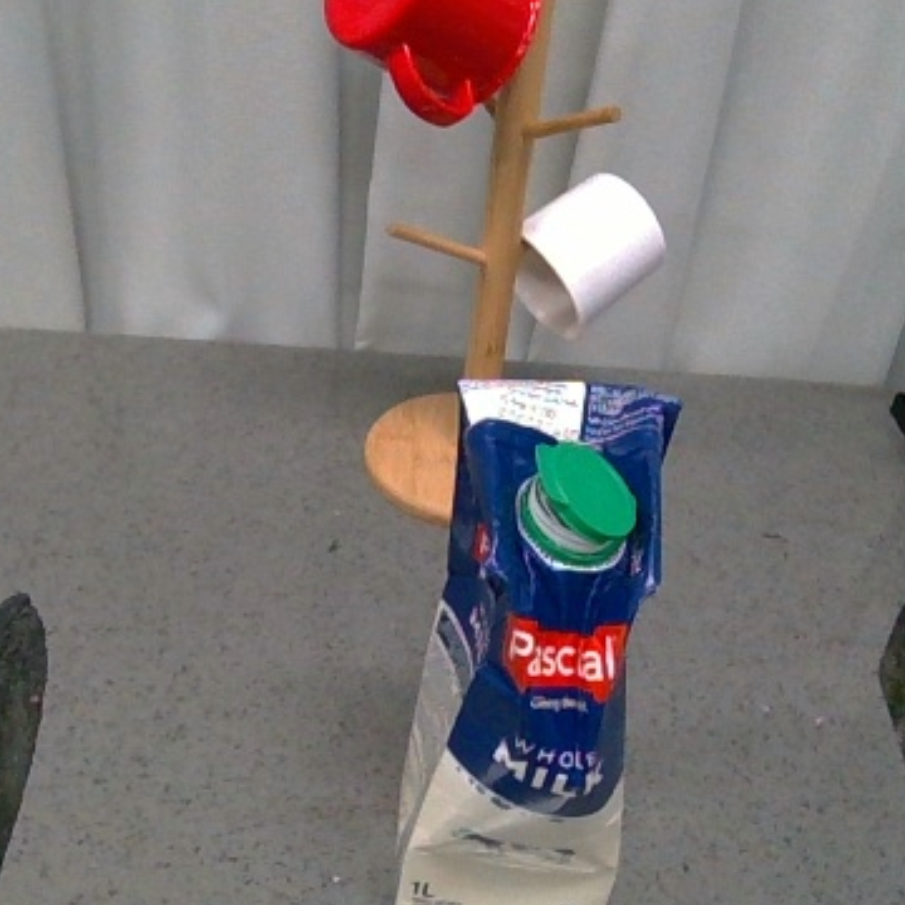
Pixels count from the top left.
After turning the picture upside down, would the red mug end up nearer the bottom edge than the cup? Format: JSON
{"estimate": "yes"}

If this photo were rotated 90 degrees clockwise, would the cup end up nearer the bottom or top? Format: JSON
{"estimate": "bottom"}

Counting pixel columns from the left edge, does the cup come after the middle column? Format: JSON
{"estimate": "yes"}

